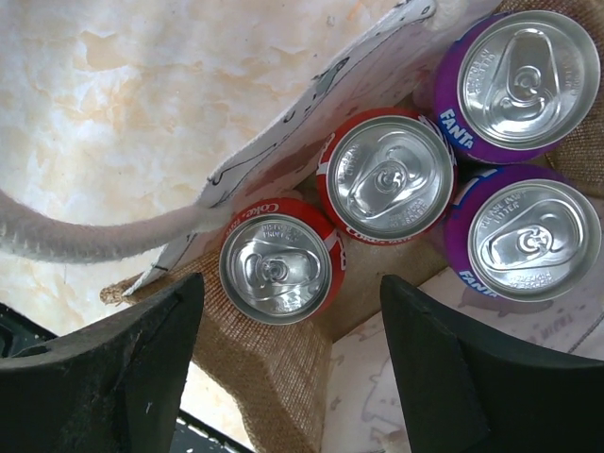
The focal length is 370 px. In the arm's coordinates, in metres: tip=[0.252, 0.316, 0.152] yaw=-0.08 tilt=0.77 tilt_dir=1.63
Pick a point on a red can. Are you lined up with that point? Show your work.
Red can: pixel (281, 266)
Where the gripper would land, going straight down: (299, 268)
Error right in the picture ~ -0.009 m
Error up in the picture ~ 0.001 m
Picture right, in the arm's axes = (cos(yaw), sin(yaw)) = (cos(-0.08), sin(-0.08)) = (0.997, -0.080)
Picture up, in the arm's axes = (-sin(yaw), cos(yaw)) = (0.080, 0.997)
Move = error right * picture right + error up * picture up = -0.009 * (0.997, -0.080) + 0.001 * (0.080, 0.997) = (-0.009, 0.002) m
New position = tip + move = (0.252, 0.316) + (-0.009, 0.002) = (0.243, 0.318) m
Length of the move = sqrt((-0.009)**2 + 0.002**2) = 0.009 m
Lined up (within 0.02 m)? 0.009 < 0.02, so yes
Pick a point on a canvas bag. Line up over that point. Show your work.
Canvas bag: pixel (274, 368)
Where the gripper would land, going straight down: (299, 268)
Error right in the picture ~ -0.013 m
Error up in the picture ~ -0.050 m
Picture right, in the arm's axes = (cos(yaw), sin(yaw)) = (cos(-0.08), sin(-0.08)) = (0.997, -0.080)
Picture up, in the arm's axes = (-sin(yaw), cos(yaw)) = (0.080, 0.997)
Move = error right * picture right + error up * picture up = -0.013 * (0.997, -0.080) + (-0.050) * (0.080, 0.997) = (-0.017, -0.049) m
New position = tip + move = (0.252, 0.316) + (-0.017, -0.049) = (0.235, 0.267) m
Length of the move = sqrt((-0.017)**2 + (-0.049)**2) = 0.052 m
Lined up before moving (within 0.02 m)? 0.052 >= 0.02, so no
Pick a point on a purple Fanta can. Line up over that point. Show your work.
Purple Fanta can: pixel (516, 84)
Where the gripper would land, going straight down: (299, 268)
Error right in the picture ~ 0.088 m
Error up in the picture ~ 0.079 m
Picture right, in the arm's axes = (cos(yaw), sin(yaw)) = (cos(-0.08), sin(-0.08)) = (0.997, -0.080)
Picture up, in the arm's axes = (-sin(yaw), cos(yaw)) = (0.080, 0.997)
Move = error right * picture right + error up * picture up = 0.088 * (0.997, -0.080) + 0.079 * (0.080, 0.997) = (0.094, 0.072) m
New position = tip + move = (0.252, 0.316) + (0.094, 0.072) = (0.346, 0.388) m
Length of the move = sqrt(0.094**2 + 0.072**2) = 0.118 m
Lined up before moving (within 0.02 m)? 0.118 >= 0.02, so no
